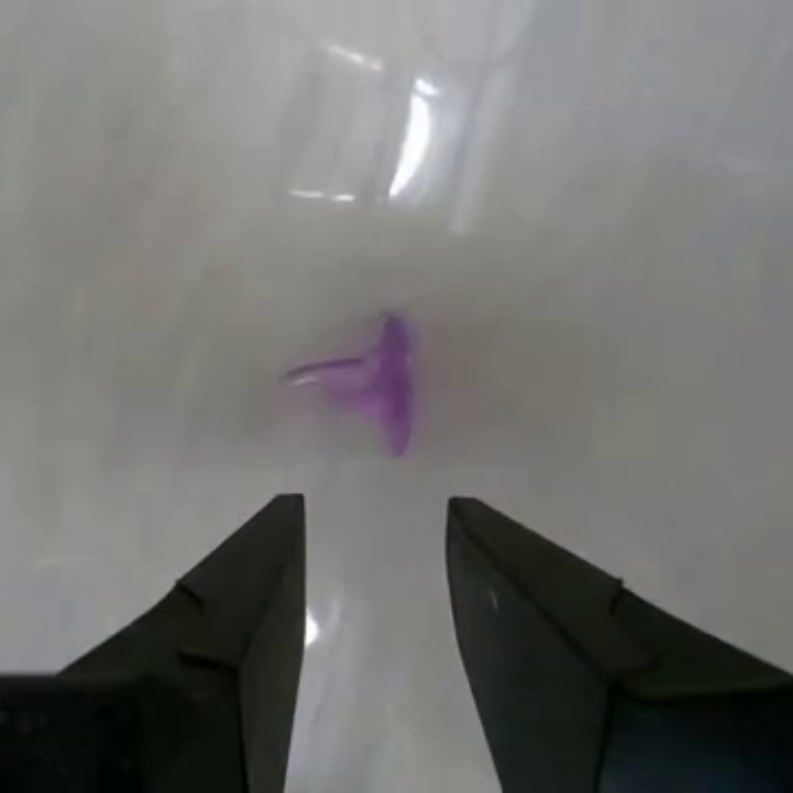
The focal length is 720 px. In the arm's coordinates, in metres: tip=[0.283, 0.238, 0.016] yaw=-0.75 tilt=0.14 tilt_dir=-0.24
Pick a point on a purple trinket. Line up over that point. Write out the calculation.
Purple trinket: at (375, 382)
Where the gripper would land: (360, 482)
Gap right in the image ≈ 0.003 m
Gap up in the image ≈ 0.019 m
Image right, in the arm's axes = (cos(yaw), sin(yaw)) = (cos(-0.75), sin(-0.75)) = (0.732, -0.682)
Image up, in the arm's axes = (-sin(yaw), cos(yaw)) = (0.682, 0.732)
Move = gap right × image right + gap up × image up = 0.003 × (0.732, -0.682) + 0.019 × (0.682, 0.732) = (0.015, 0.012) m
Goal = tip + move = (0.283, 0.238) + (0.015, 0.012) = (0.298, 0.250) m
Distance to move = √(0.015² + 0.012²) = 0.019 m
Already lined up (within 0.02 m)? 0.019 < 0.02, so yes
